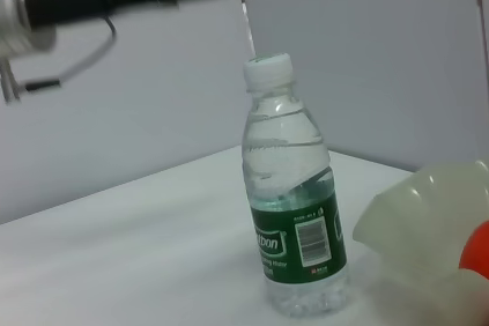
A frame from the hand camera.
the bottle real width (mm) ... 57
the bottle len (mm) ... 175
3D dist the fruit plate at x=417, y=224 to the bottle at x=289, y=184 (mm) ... 120
